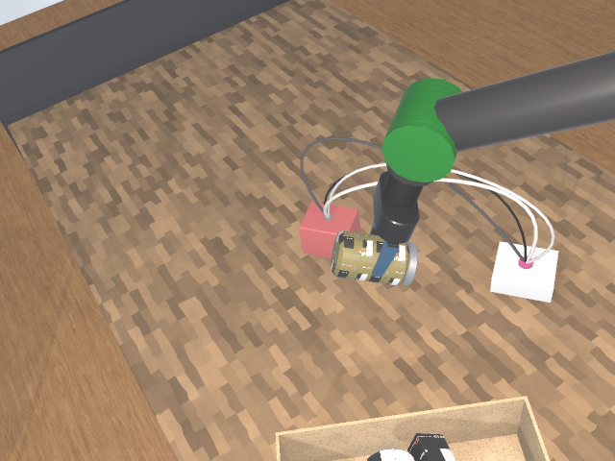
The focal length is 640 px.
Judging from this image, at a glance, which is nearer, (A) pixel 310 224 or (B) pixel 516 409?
(B) pixel 516 409

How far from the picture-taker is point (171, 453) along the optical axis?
2.064 metres

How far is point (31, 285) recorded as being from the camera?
104.72 inches

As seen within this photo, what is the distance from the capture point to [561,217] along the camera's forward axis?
4.347 ft

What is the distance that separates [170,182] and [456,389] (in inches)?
33.90

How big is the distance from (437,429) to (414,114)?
0.498 m

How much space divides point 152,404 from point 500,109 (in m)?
0.803

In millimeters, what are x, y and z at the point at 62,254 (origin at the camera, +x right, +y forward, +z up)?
(-1061, 2757, -106)

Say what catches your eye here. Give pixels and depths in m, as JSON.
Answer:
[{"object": "jar", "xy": [364, 256], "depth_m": 1.010}]

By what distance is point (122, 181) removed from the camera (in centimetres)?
160.6

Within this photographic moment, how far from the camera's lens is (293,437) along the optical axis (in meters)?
0.968

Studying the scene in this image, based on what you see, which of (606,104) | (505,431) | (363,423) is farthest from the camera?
(505,431)

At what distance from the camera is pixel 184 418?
3.719 ft

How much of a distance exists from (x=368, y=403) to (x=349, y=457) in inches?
4.04

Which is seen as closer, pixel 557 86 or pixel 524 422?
pixel 557 86

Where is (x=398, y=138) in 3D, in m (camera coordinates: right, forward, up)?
(0.116, 0.815, 0.118)

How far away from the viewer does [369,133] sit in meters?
1.600

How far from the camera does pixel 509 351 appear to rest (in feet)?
3.713
